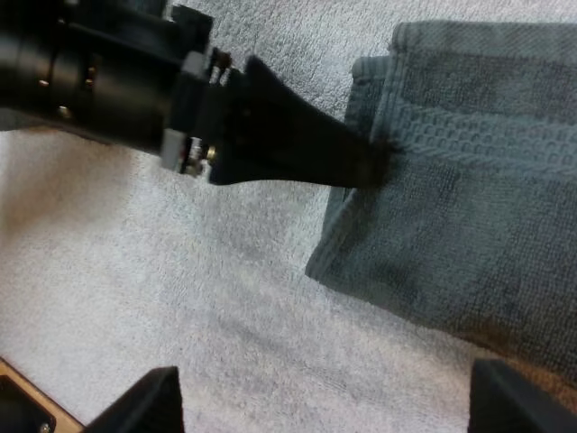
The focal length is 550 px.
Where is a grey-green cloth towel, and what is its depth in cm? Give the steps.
Pixel: (463, 245)
Endpoints: (441, 22), (441, 329)
Span in the image = 329 - 22 = 307 px
Real span ≈ 15.7 cm
Depth = focal length × real span / span in the image = 550 × 15.7 / 307 = 28.1 cm
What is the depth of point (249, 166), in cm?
22.4
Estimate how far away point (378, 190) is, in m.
0.296
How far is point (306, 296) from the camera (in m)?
0.323
